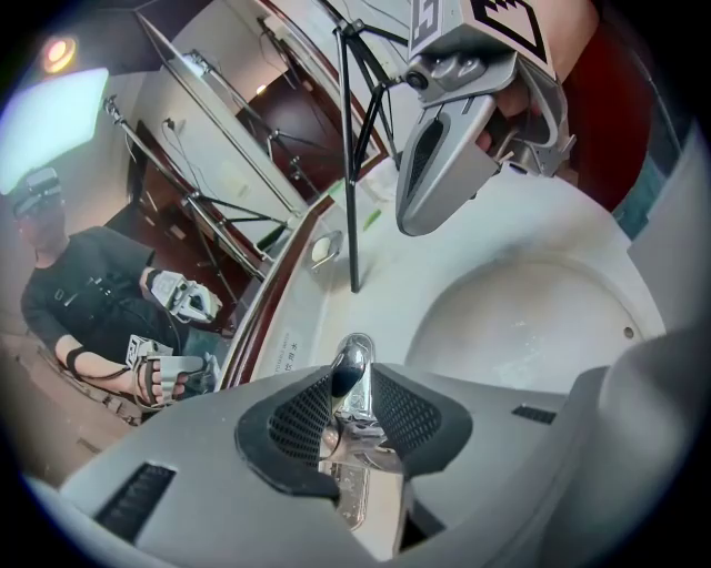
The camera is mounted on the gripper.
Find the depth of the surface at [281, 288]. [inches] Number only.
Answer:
10.6
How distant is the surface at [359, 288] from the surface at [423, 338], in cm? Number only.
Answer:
16.0
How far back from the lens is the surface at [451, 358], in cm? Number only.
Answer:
17.3
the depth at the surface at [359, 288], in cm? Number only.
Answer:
33.0
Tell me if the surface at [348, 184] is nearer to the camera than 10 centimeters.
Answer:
no
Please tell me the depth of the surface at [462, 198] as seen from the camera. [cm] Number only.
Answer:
8.3
